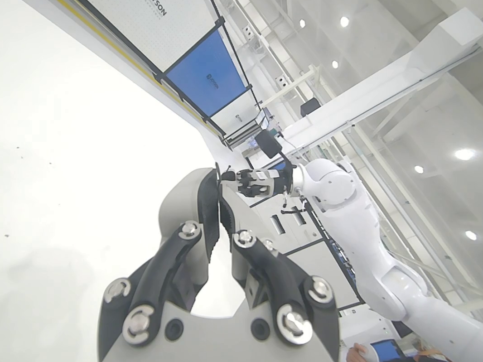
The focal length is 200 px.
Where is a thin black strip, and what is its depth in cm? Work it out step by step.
Pixel: (219, 21)
Opposite edges: (165, 75), (224, 18)
Size in pixels = √((224 - 165)² + (75 - 18)²) = 82 px
Physical size ≈ 86.8 cm
Depth = focal length × physical size / size in pixels = 200 × 86.8 / 82 = 211.7 cm
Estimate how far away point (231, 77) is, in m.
2.88
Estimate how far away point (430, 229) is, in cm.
412.6
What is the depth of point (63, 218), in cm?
20.5
